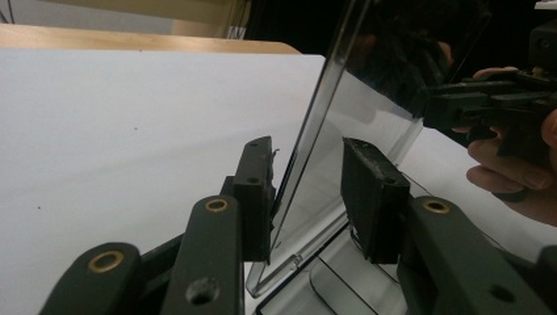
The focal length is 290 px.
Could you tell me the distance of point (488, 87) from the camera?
0.737 ft

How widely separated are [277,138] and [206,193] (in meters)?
0.118

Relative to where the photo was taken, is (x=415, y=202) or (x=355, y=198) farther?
(x=355, y=198)

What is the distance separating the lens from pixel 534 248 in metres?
0.314

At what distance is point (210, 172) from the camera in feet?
0.748

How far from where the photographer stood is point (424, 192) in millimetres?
328

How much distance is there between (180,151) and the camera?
234 mm

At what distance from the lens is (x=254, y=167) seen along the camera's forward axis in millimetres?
87

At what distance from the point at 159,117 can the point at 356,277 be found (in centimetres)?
21.1

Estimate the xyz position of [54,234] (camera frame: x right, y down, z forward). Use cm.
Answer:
(-11.8, 4.0, 14.9)

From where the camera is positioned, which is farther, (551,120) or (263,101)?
(263,101)

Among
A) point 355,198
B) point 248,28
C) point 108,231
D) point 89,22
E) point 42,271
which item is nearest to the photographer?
point 355,198

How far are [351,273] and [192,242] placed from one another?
0.167 m

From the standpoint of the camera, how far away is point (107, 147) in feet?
0.686

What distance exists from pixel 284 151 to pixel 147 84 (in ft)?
0.516

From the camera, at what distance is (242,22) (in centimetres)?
143.7

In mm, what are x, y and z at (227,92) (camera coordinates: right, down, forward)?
(-61, -79, 343)
